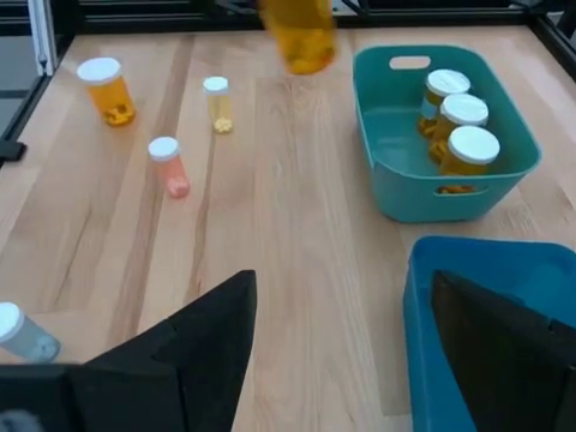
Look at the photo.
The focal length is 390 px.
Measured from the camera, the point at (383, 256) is 35.4 centimetres away.
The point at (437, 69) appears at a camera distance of 43.7 centimetres.
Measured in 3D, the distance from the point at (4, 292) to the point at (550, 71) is 70.3 centimetres.
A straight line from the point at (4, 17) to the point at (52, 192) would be 38.9 centimetres long.
